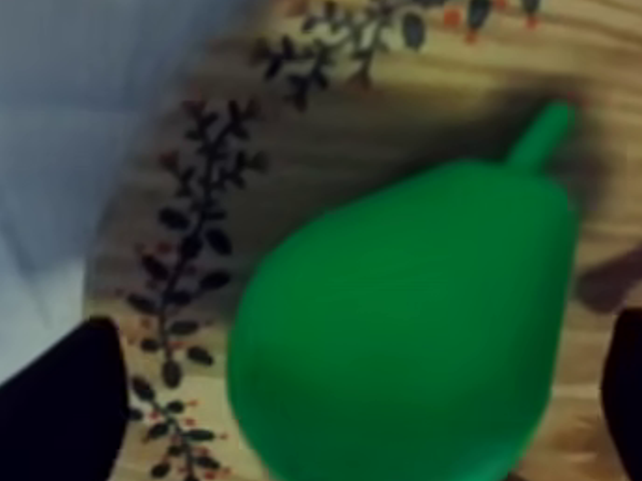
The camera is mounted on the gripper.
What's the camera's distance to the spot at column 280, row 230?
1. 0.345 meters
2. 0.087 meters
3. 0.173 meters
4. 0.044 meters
3

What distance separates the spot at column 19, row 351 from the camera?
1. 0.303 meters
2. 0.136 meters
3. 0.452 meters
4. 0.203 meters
4

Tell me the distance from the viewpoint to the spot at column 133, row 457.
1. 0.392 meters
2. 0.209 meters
2

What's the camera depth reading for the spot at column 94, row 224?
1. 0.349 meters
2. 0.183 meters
2

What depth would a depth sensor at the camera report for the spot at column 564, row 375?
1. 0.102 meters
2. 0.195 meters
2

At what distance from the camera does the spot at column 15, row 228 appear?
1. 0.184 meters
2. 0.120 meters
1

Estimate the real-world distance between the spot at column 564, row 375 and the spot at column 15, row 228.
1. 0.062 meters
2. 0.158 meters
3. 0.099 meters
2

